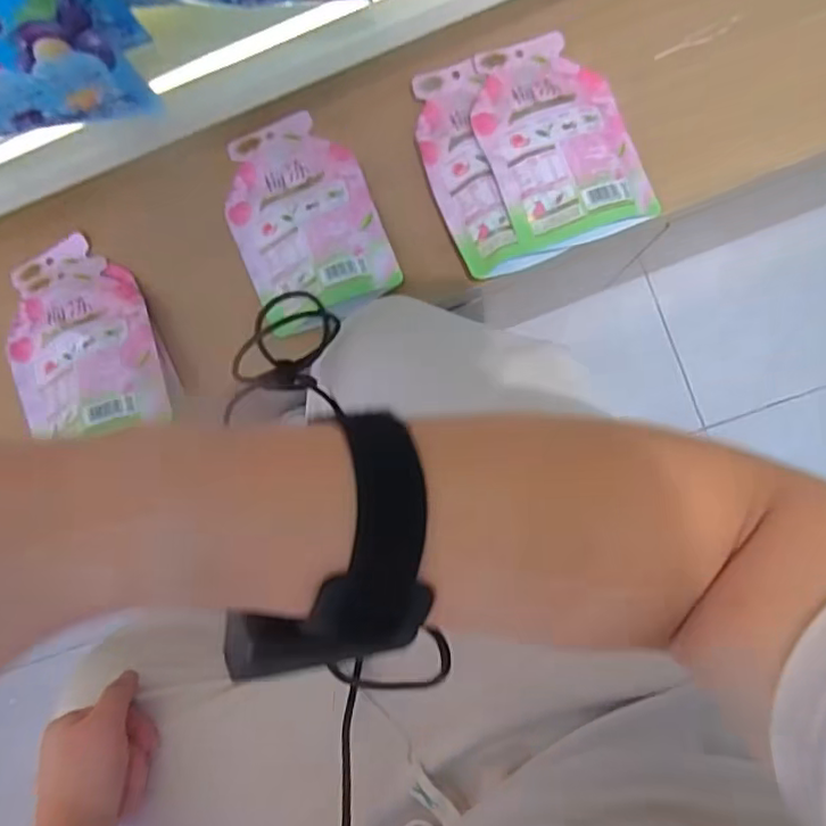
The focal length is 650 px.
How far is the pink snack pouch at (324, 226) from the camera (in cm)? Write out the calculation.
Edges: (265, 126), (343, 316)
True size ≈ 18.4 cm
Size in the image = √((343 - 265)² + (316 - 126)²) = 205 px
Distance from the camera = focal length · true size / size in the image = 650 · 18.4 / 205 = 58.3 cm
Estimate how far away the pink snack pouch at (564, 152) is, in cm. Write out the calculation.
Edges: (508, 59), (581, 239)
True size ≈ 16.9 cm
Size in the image = √((581 - 508)² + (239 - 59)²) = 194 px
Distance from the camera = focal length · true size / size in the image = 650 · 16.9 / 194 = 56.6 cm
